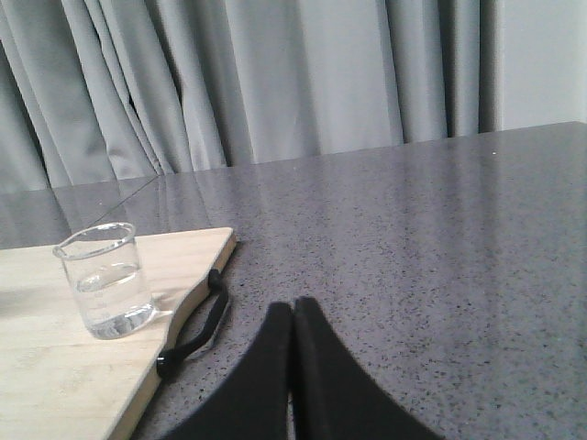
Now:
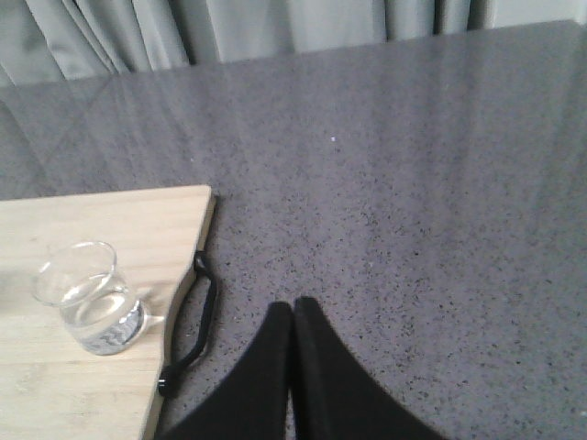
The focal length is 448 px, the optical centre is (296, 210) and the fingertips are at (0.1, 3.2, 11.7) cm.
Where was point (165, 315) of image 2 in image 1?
[173, 310]
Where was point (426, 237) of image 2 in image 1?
[441, 260]
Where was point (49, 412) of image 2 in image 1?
[43, 381]
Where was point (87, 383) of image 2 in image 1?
[86, 359]
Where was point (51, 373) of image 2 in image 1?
[52, 353]
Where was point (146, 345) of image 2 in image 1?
[150, 330]
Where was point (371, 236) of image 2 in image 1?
[386, 260]
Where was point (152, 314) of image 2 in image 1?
[161, 310]
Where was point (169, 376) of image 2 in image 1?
[169, 357]
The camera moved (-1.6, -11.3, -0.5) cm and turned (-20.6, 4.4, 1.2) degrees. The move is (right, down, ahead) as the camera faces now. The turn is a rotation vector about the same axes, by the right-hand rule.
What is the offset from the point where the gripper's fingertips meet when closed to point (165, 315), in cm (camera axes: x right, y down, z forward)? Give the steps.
Same point in image 1: (173, 310)
Lens distortion: small
With the camera's turn undone = (173, 310) rotated by (20.6, -4.4, -1.2) degrees = (138, 150)
Disparity in y = 150 - 315 = -165 px
Pixels from centre = 150 - 210 = -60 px
Depth = (focal length * move down - pixels from centre * move ahead) / disparity = (448 * (-11.3) - (-60) * (-0.5)) / (-165) = (-5062.4 - 30) / (-165) = -5092.4 / (-165) = 30.9 cm
Right of the camera = (x - centre x) * depth / focal length = (165 - 296) * 30.9 / 448 = -9.0 cm
Down from the camera = (y - centre y) * depth / focal length = (315 - 210) * 30.9 / 448 = 7.2 cm
Offset = (right, down, depth) - fingertips = (-9.0, 7.2, 30.9) - (0.1, 3.2, 11.7) = (-9.1, 4.0, 19.2) cm
If I closed now, would that point be between the fingertips? no
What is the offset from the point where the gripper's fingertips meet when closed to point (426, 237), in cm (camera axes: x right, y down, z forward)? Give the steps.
Same point in image 1: (441, 260)
Lens distortion: small
With the camera's turn undone = (441, 260) rotated by (20.6, -4.4, -1.2) degrees = (406, 94)
Disparity in y = 94 - 237 = -143 px
Pixels from centre = 94 - 210 = -116 px
Depth = (focal length * move down - pixels from centre * move ahead) / disparity = (448 * (-11.3) - (-116) * (-0.5)) / (-143) = (-5062.4 - 58) / (-143) = -5120.4 / (-143) = 35.8 cm
Right of the camera = (x - centre x) * depth / focal length = (426 - 296) * 35.8 / 448 = 10.4 cm
Down from the camera = (y - centre y) * depth / focal length = (237 - 210) * 35.8 / 448 = 2.2 cm
Offset = (right, down, depth) - fingertips = (10.4, 2.2, 35.8) - (0.1, 3.2, 11.7) = (10.3, -1.0, 24.1) cm
If I closed now, would that point be between the fingertips? no
